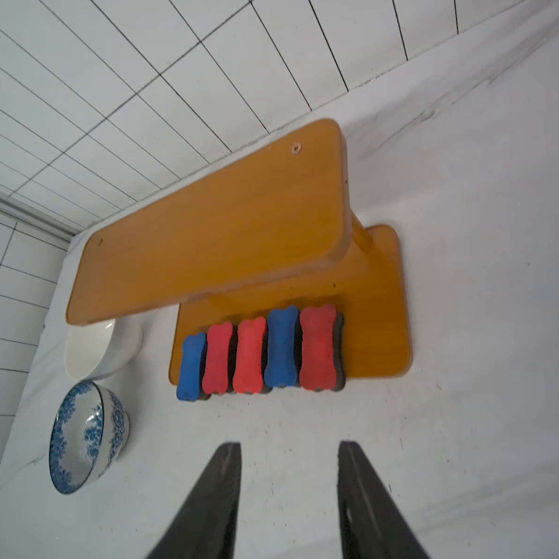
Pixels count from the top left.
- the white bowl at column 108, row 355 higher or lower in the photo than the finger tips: Higher.
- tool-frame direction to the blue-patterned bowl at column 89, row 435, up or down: Down.
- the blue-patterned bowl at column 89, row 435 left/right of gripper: Left.
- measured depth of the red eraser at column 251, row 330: 33 cm.
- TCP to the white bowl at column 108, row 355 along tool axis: 26 cm.
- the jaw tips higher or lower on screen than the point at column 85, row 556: Higher.
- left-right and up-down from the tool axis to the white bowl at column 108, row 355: Left by 24 cm and down by 17 cm.
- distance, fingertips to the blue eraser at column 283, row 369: 20 cm.
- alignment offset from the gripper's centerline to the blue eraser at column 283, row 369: Left by 1 cm and down by 11 cm.
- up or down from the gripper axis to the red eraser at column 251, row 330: Down.
